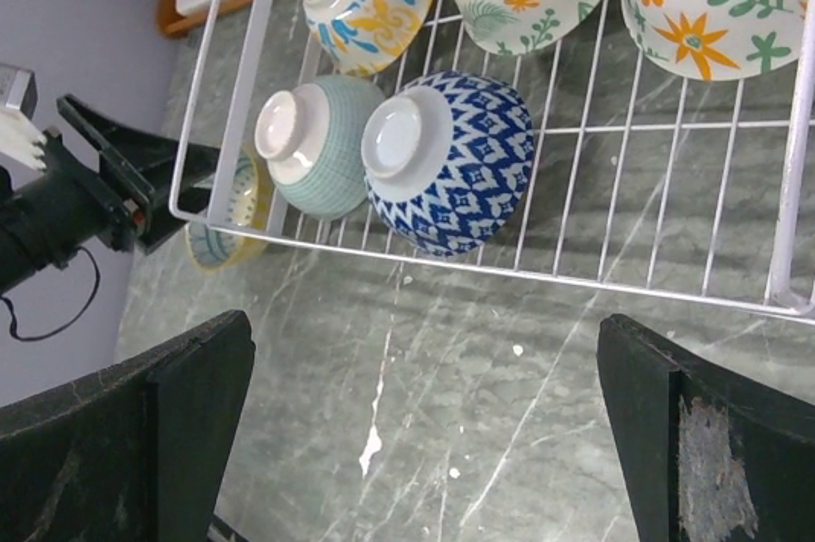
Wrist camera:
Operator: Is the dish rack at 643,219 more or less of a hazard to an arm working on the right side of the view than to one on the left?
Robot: More.
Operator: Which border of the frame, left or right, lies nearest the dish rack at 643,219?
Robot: Right.
